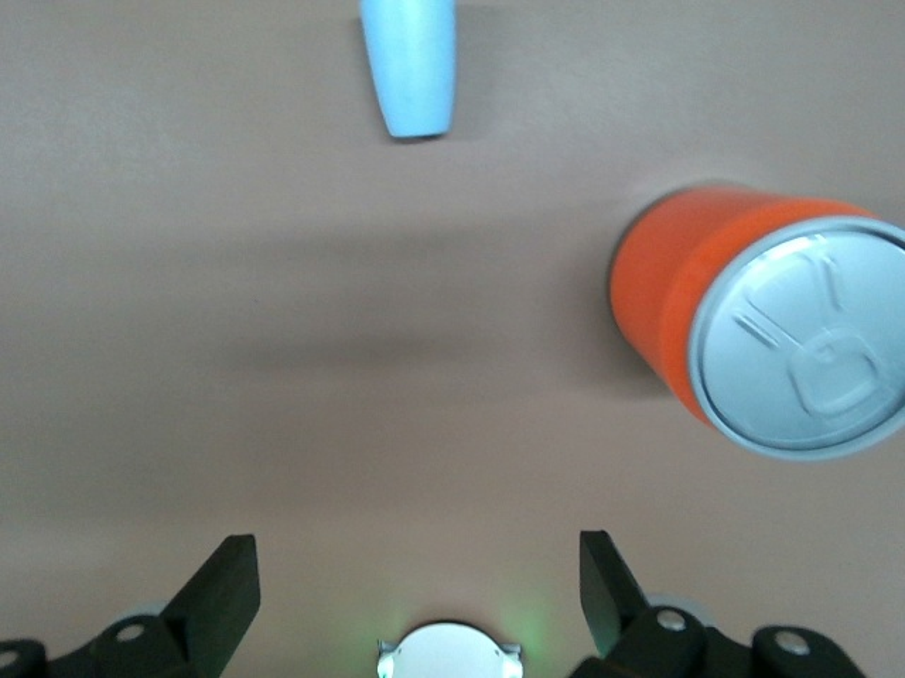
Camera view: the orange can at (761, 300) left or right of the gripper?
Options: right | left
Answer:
right
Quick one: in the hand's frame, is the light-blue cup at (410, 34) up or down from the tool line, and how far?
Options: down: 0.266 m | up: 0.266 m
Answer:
up: 0.266 m
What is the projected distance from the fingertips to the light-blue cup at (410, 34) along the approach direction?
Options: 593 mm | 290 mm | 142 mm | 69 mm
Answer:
290 mm
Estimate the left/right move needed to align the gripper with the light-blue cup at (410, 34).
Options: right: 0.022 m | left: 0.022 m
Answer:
left: 0.022 m
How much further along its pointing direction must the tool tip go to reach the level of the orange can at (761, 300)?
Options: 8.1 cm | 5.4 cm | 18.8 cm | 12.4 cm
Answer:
18.8 cm
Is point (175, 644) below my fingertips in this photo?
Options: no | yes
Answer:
yes
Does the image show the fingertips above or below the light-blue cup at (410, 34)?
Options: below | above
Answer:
below
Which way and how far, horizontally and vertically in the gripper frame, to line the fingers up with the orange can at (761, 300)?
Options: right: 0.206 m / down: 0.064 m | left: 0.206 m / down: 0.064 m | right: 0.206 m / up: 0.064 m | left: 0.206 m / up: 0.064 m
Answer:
right: 0.206 m / up: 0.064 m
